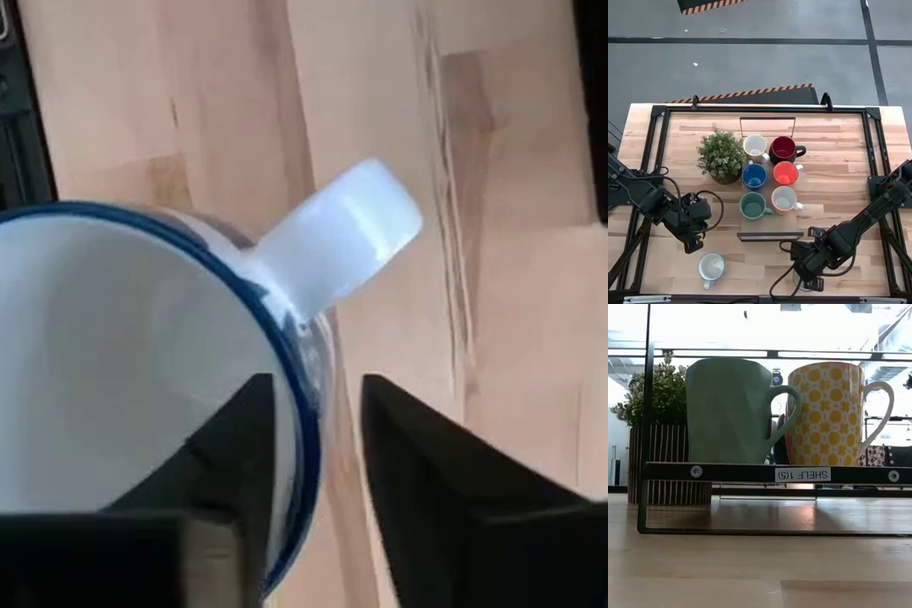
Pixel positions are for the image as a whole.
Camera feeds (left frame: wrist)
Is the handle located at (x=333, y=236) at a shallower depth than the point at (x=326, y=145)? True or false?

True

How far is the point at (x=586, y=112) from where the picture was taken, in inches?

It's roughly 6.7 in from the lens.

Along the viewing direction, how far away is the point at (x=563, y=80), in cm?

It's about 16.9 cm away.

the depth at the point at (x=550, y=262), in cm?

Roughly 17.9 cm from the viewpoint.

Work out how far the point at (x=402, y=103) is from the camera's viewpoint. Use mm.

About 176 mm from the camera.

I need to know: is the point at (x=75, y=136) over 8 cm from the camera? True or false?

True

